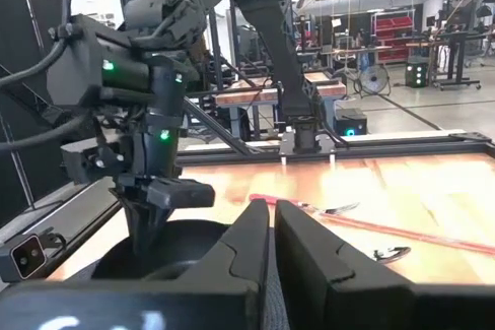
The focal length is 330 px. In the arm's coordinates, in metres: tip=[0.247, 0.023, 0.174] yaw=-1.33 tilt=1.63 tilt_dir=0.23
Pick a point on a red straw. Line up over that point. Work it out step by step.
Red straw: pixel (429, 238)
Spot straight below the gripper: below the image
Gap right in the image ≈ 0.230 m
Gap up in the image ≈ 0.301 m
Image right, in the arm's axes = (cos(yaw), sin(yaw)) = (cos(-1.33), sin(-1.33)) = (0.238, -0.971)
Image up, in the arm's axes = (-sin(yaw), cos(yaw)) = (0.971, 0.238)
Move = gap right × image right + gap up × image up = 0.230 × (0.238, -0.971) + 0.301 × (0.971, 0.238) = (0.347, -0.152) m
New position = tip + move = (0.247, 0.023) + (0.347, -0.152) = (0.594, -0.129) m
Length of the move = √(0.347² + (-0.152)²) = 0.379 m
Already lined up (within 0.02 m)? 0.379 ≥ 0.02, so no
